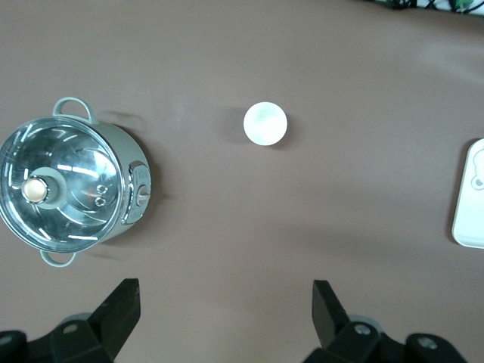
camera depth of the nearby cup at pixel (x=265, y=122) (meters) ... 0.54
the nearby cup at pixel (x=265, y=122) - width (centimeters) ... 8
